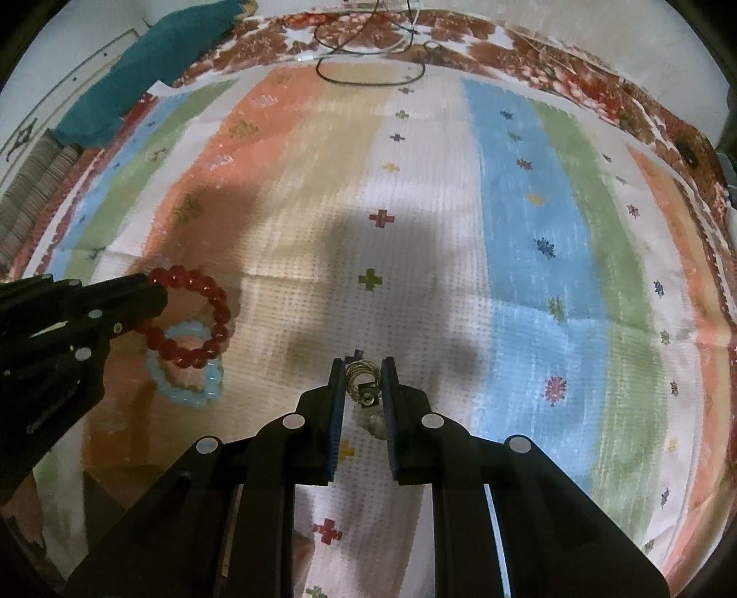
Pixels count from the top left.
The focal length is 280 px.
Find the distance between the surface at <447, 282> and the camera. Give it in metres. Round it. 0.19 metres or so.
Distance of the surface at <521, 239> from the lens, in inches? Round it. About 8 inches from the camera.
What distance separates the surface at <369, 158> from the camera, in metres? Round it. About 0.24 metres.
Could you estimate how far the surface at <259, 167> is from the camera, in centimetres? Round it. Roughly 24 centimetres from the viewpoint.
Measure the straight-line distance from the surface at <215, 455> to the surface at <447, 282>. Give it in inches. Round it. My estimate is 7 inches.
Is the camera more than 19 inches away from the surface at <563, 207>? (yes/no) no
